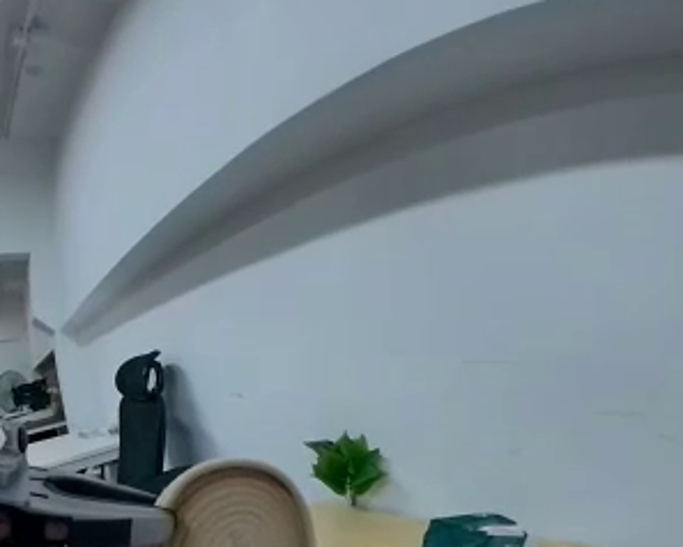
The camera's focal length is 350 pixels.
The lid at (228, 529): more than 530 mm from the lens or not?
no

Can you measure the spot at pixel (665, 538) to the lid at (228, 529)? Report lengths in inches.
23.8 in

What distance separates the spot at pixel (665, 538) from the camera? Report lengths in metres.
0.279 m

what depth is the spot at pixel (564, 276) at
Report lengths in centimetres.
45.9 cm

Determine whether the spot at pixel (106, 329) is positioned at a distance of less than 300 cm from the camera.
yes

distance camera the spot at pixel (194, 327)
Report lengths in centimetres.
114.2 cm

